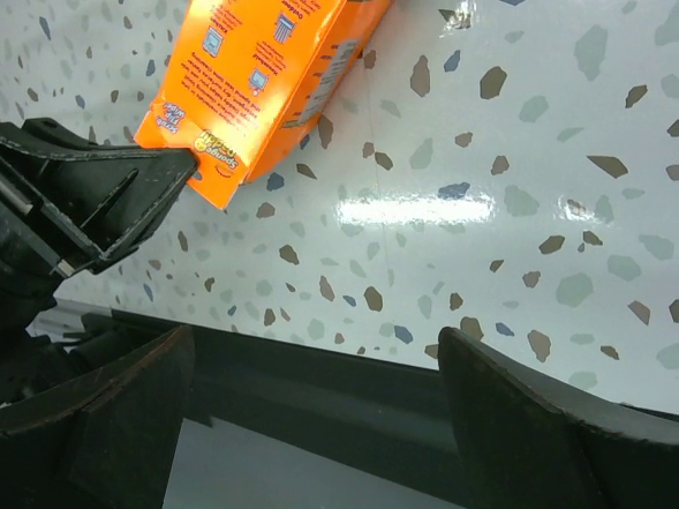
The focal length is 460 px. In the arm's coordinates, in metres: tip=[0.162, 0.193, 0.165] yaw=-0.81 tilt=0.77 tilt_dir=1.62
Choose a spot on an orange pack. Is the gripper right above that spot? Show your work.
Orange pack: pixel (255, 69)
Spot straight below the gripper: (474, 230)
Error right in the image ≈ -0.098 m
Error up in the image ≈ 0.085 m
Image right, in the arm's axes = (cos(yaw), sin(yaw)) = (cos(-0.81), sin(-0.81)) = (0.689, -0.724)
Image up, in the arm's axes = (-sin(yaw), cos(yaw)) = (0.724, 0.689)
Move = error right * image right + error up * image up = -0.098 * (0.689, -0.724) + 0.085 * (0.724, 0.689) = (-0.006, 0.130) m
Target = tip + move = (0.162, 0.193) + (-0.006, 0.130) = (0.156, 0.323) m
Distance to move = sqrt((-0.006)^2 + 0.130^2) = 0.130 m
Lined up (within 0.02 m)? 0.130 >= 0.02, so no
